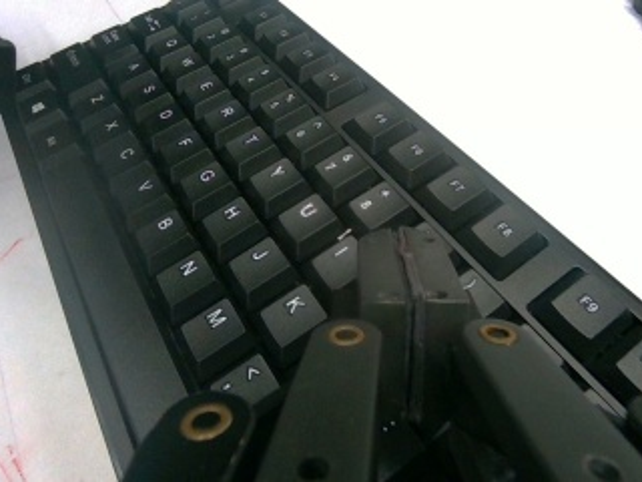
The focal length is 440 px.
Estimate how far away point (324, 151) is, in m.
0.144
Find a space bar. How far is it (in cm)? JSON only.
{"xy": [137, 358], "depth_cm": 11.3}
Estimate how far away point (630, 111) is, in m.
0.172
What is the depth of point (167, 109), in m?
0.161
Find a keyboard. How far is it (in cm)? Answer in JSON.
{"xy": [219, 153], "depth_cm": 15.1}
